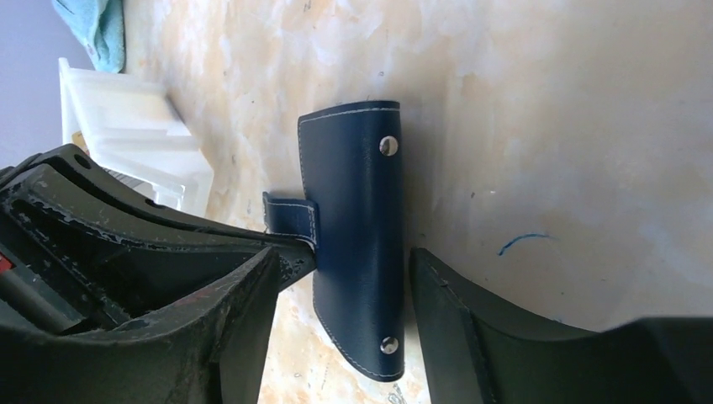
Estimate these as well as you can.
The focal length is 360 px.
[request] How long would a straight line from pixel (665, 162) to pixel (420, 124) be in cm?
[reply] 7.8 cm.
[request] How long would a straight line from pixel (325, 58) to pixel (244, 249) be in cm?
[reply] 10.2 cm.
[request] How long would a straight line from pixel (131, 61) to pixel (241, 111) be in cm?
[reply] 28.5 cm.
[request] Say whether pixel (241, 111) is located less than 11 cm from the camera that shot this. (Y/N)
[reply] N.
